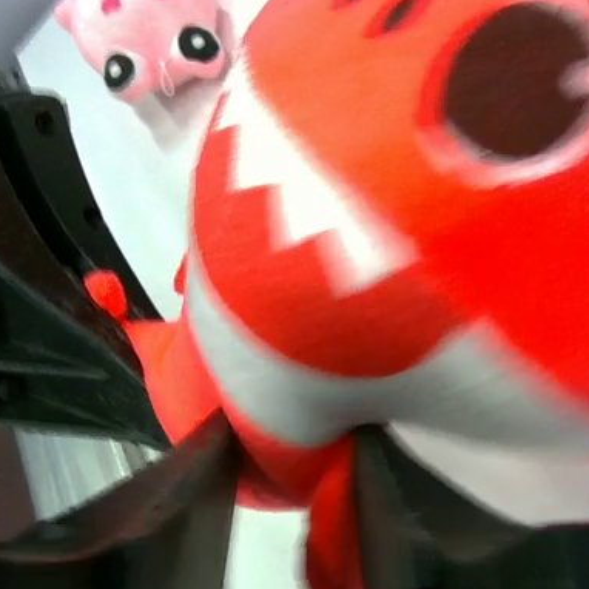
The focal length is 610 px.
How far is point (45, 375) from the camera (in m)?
0.201
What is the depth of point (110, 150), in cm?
54.2
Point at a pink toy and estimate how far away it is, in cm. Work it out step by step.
Pixel: (139, 20)
Edges: (70, 32), (216, 32)
Apparent span = 216 - 70 = 146 px
True span ~ 11.4 cm
Distance = focal length * true span / apparent span = 610 * 11.4 / 146 = 47.6 cm
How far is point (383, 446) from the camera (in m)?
0.110
